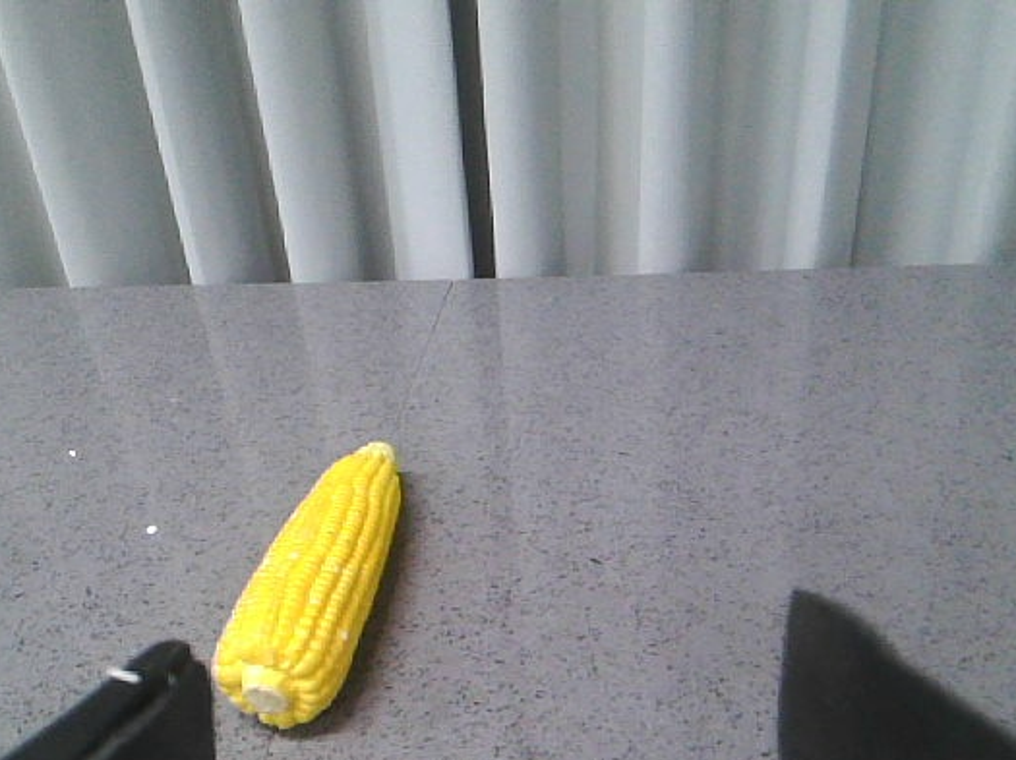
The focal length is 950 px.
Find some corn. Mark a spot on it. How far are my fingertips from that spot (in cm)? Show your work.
Where the fingertips would meet: at (508, 703), depth: about 11.7 cm
Corn: at (289, 639), depth: about 35.6 cm
Forward = object depth - fingertip depth = 35.6 - 11.7 = 23.9 cm
Right of the fingertips: about -7.5 cm
Down from the fingertips: about 4.2 cm
Straight-line distance = sqrt(forward^2 + right^2 + down^2) = sqrt(23.9^2 + (-7.5)^2 + 4.2^2) = 25.4 cm
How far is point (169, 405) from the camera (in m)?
0.619
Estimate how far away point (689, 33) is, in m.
0.660
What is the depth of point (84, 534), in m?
0.498
